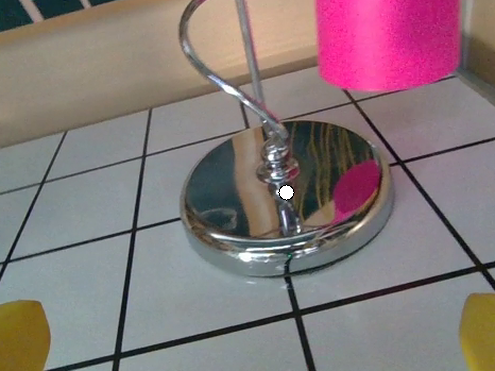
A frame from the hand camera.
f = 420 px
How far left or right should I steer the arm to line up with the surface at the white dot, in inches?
1.1 inches right

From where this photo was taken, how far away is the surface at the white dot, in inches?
10.8 inches

